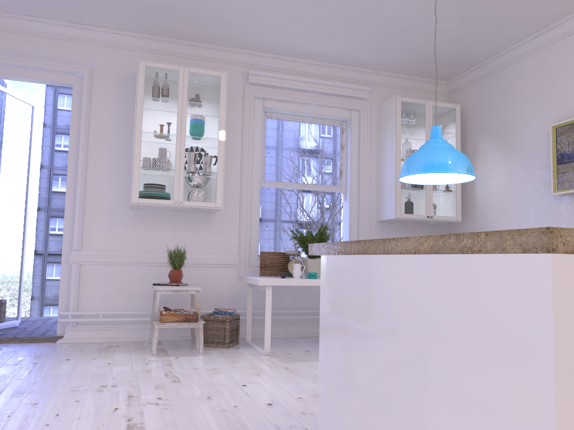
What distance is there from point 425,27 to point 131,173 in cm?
306

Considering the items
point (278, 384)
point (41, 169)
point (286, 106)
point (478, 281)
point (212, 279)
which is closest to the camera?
point (478, 281)

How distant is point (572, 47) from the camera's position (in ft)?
14.1

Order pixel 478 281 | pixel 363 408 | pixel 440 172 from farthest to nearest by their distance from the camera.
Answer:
1. pixel 440 172
2. pixel 363 408
3. pixel 478 281

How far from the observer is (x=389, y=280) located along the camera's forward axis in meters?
1.34

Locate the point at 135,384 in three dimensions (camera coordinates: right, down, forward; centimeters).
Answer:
(-92, 103, 303)

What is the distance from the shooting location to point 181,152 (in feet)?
14.8

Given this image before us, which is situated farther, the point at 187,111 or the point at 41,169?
the point at 41,169

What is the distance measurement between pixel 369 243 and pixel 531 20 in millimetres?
3917

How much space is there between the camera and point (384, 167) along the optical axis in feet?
17.8

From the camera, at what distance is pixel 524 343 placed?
88cm

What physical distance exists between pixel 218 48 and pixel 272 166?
132cm

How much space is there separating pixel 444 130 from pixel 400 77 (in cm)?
83

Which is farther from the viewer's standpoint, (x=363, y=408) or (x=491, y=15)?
(x=491, y=15)

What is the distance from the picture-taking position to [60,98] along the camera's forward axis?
304 inches

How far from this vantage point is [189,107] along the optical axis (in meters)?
4.57

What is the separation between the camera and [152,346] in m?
3.95

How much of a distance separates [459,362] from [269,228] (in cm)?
759

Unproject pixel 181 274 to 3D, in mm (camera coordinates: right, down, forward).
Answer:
(-912, 518, 4315)

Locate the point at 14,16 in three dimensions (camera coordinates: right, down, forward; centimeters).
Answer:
(-245, -179, 448)

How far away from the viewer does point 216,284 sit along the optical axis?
16.1 ft

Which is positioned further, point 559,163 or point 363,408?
point 559,163

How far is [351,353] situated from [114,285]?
11.8 ft
